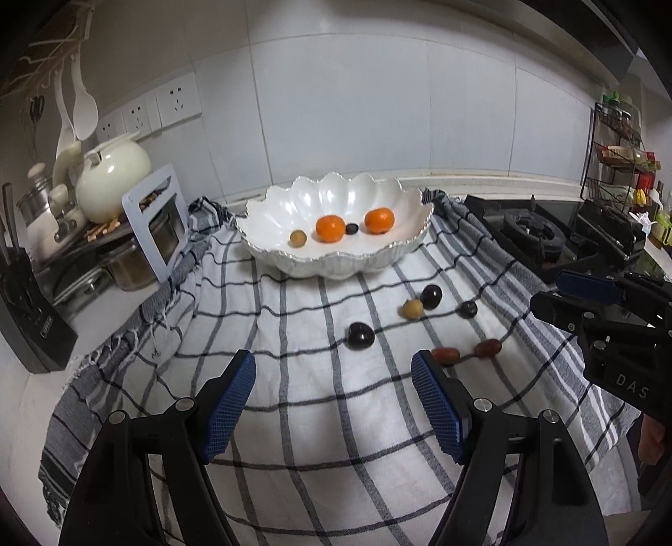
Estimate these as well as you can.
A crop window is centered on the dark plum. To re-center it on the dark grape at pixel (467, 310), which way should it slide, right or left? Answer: right
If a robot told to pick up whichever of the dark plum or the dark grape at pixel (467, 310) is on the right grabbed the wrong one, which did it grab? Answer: the dark plum
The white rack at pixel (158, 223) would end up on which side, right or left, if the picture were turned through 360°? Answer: left
